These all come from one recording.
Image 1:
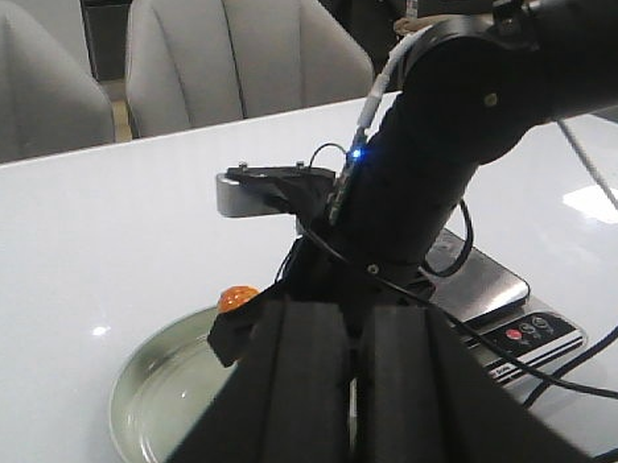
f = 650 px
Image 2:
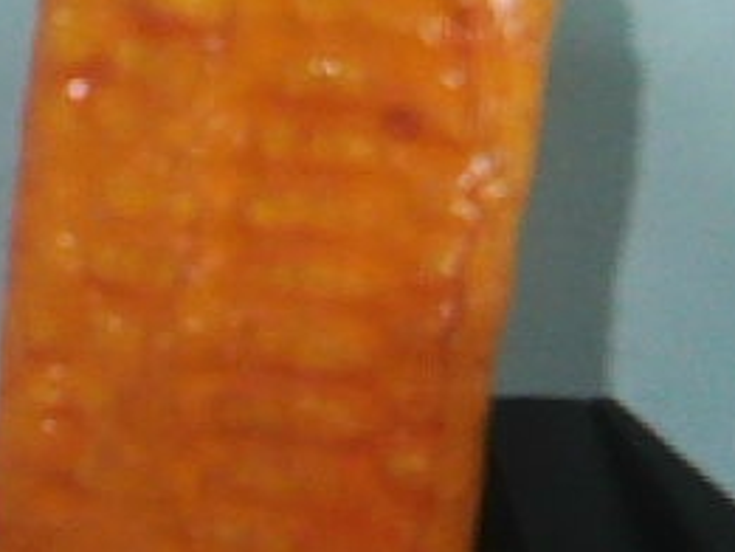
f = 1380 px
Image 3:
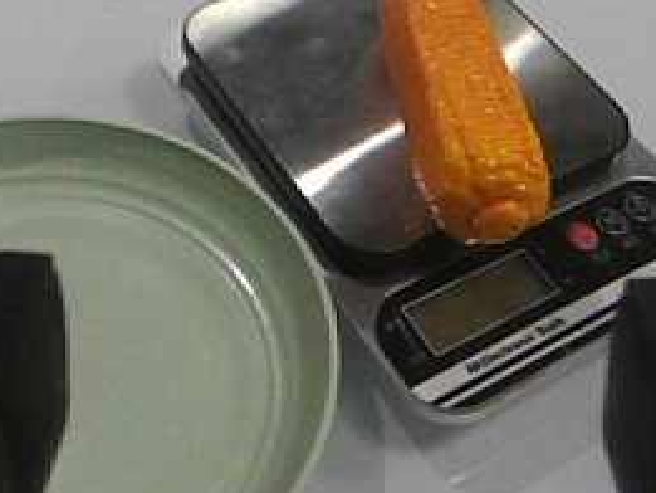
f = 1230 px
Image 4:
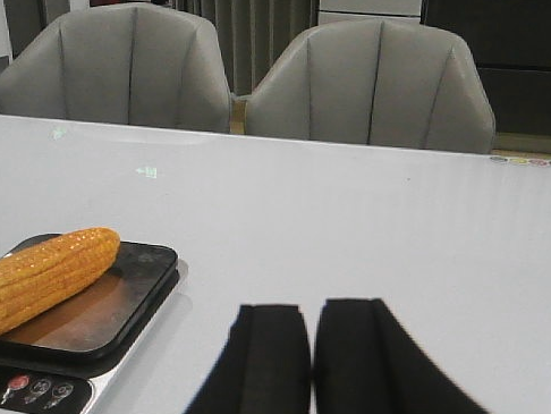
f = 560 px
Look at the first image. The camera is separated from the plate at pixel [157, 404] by 45.9cm.
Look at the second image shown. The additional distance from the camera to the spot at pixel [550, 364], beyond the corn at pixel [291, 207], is 6.4cm.
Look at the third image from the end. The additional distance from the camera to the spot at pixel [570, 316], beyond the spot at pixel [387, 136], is 6.3cm.
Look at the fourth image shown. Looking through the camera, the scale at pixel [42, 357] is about 36.4cm away.
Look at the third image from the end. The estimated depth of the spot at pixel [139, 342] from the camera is 8.7cm.
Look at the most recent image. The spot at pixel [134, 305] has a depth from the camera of 40.1cm.
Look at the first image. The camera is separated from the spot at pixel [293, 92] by 129.9cm.
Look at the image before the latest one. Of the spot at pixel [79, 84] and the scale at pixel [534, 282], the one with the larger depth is the spot at pixel [79, 84].
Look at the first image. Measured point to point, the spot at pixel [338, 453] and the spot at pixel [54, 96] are 107.7cm apart.
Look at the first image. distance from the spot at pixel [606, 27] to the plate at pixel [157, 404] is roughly 36.3cm
